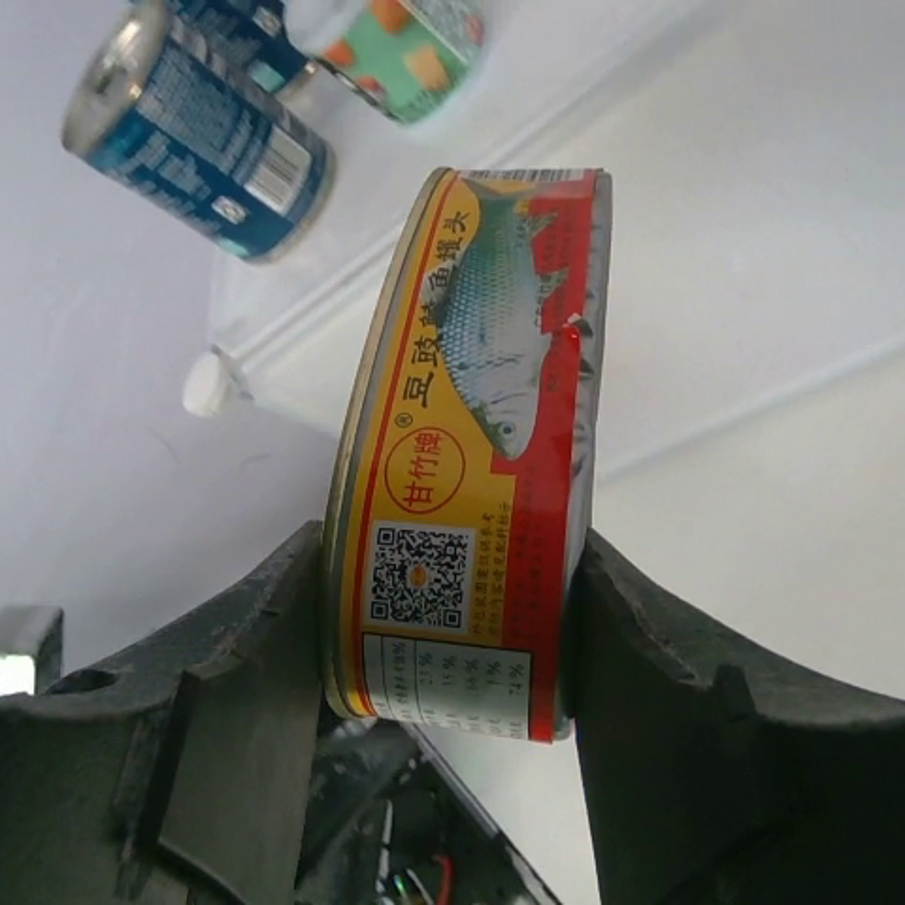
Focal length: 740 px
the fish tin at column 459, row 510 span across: 0.04m
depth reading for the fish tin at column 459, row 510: 0.12m
